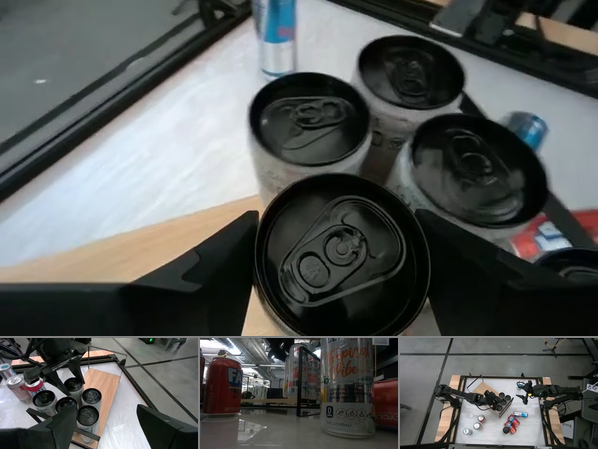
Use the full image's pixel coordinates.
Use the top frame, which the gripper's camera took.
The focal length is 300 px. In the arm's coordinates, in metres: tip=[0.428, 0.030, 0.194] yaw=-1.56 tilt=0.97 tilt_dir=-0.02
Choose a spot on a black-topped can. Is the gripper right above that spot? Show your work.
Black-topped can: at (338, 251)
Going straight down, the gripper lands at: (329, 223)
Error right in the picture ~ 0.000 m
Error up in the picture ~ -0.015 m
Picture right, in the arm's axes = (cos(yaw), sin(yaw)) = (cos(-1.56), sin(-1.56)) = (0.011, -1.000)
Picture up, in the arm's axes = (-sin(yaw), cos(yaw)) = (1.000, 0.011)
Move = error right * picture right + error up * picture up = 0.000 * (0.011, -1.000) + (-0.015) * (1.000, 0.011) = (-0.015, 0.000) m
Target = tip + move = (0.428, 0.030) + (-0.015, 0.000) = (0.413, 0.030) m
Distance to move = sqrt((-0.015)**2 + 0.000**2) = 0.015 m
Lined up (within 0.02 m)? 0.015 < 0.02, so yes
